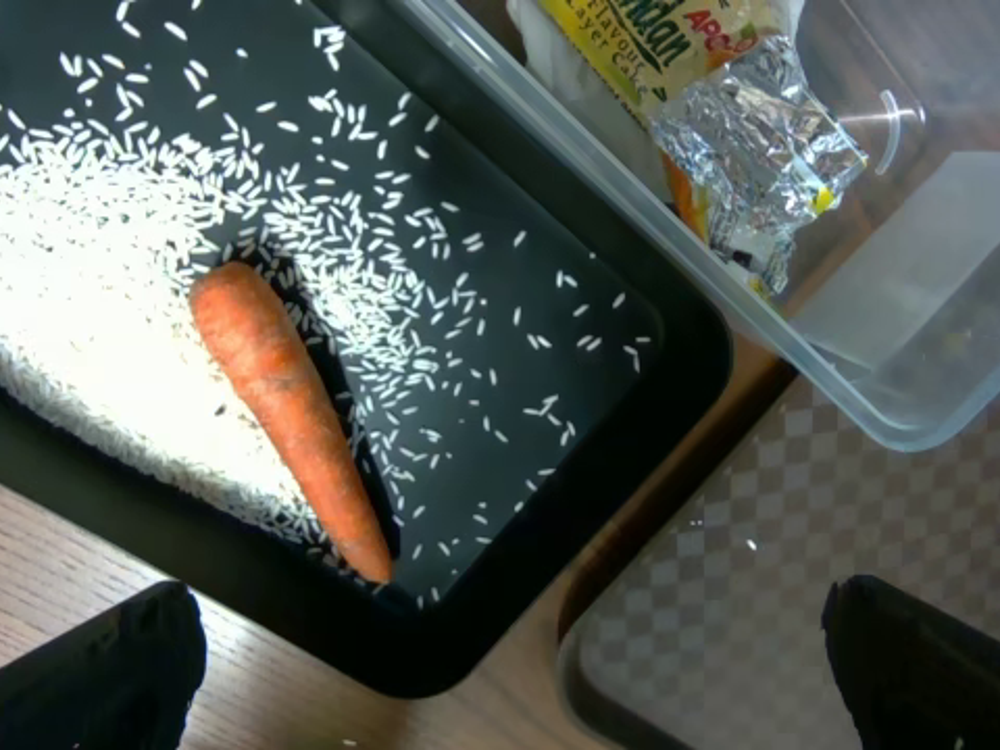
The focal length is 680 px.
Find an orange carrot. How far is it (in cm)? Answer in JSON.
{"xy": [242, 321], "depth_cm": 21.8}
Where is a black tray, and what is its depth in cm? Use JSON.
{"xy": [409, 648], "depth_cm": 28.3}
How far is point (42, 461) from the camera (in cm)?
23.2
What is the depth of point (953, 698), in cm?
6.6
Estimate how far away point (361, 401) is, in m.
0.259
